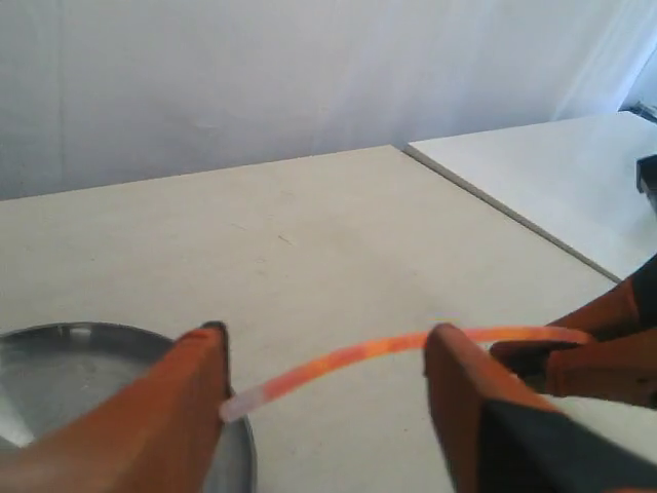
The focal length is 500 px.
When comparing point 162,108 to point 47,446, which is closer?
point 47,446

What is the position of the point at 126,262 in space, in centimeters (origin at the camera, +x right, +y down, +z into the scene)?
(-21.5, 4.1, 54.4)

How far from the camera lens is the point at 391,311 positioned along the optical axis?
594 mm

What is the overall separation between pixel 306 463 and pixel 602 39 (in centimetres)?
167.8

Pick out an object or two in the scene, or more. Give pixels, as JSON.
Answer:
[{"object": "stick", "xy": [349, 355]}]

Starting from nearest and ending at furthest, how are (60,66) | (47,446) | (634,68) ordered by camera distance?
(47,446)
(60,66)
(634,68)

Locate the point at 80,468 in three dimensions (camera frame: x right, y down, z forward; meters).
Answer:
(-0.030, 0.029, 0.061)

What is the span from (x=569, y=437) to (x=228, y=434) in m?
0.361

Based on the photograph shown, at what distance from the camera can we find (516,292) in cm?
70.7

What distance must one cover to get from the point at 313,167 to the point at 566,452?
2.672ft

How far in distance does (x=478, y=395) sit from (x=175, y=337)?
1.406 ft

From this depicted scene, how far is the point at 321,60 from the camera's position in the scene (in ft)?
3.002

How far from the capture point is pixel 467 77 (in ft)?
4.101

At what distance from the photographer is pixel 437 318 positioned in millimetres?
607

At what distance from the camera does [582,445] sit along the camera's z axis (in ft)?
0.233

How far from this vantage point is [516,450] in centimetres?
7.1

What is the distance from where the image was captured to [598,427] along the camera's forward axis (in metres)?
0.529

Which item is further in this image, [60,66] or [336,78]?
[336,78]
